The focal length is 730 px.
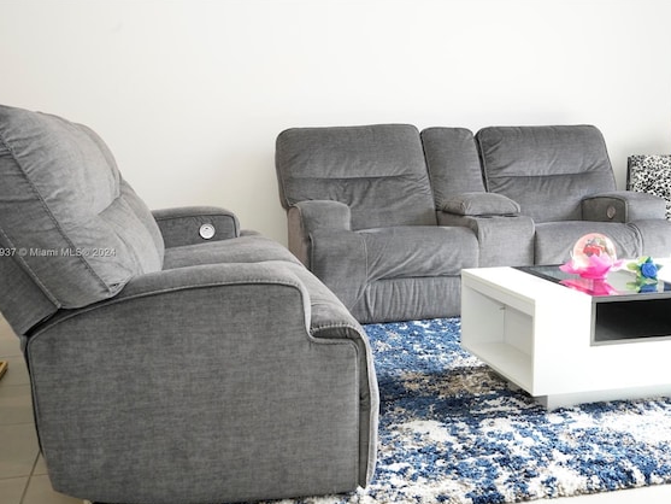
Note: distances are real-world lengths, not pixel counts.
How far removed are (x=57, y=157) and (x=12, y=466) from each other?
3.04ft

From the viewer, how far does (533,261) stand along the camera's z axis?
3.66 metres

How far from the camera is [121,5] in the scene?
4182mm

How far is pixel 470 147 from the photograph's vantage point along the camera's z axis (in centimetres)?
428

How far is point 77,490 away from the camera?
1688 mm

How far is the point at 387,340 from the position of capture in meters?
3.15

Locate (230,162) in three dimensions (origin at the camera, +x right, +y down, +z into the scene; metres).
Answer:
(-0.63, -0.54, 4.43)

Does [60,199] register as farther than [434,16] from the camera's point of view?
No

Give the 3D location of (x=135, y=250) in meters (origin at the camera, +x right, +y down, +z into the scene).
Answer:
(-0.53, 0.00, 1.94)

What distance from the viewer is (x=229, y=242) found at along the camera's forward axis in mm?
3150

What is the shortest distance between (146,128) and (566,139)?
251 cm

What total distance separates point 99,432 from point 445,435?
964 millimetres

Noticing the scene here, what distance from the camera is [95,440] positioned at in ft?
5.48

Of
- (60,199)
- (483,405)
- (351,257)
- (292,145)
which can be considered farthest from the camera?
(292,145)

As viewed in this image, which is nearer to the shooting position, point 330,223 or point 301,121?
point 330,223

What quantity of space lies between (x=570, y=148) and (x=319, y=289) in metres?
2.77

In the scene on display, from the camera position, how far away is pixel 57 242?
158 cm

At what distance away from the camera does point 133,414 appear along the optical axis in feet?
5.48

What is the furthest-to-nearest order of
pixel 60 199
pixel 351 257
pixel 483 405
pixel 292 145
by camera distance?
pixel 292 145 → pixel 351 257 → pixel 483 405 → pixel 60 199

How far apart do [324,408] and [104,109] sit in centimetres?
308

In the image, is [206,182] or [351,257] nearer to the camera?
[351,257]

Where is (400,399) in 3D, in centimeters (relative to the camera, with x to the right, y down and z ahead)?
(21, 49, 241)

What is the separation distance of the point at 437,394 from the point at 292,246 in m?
1.51
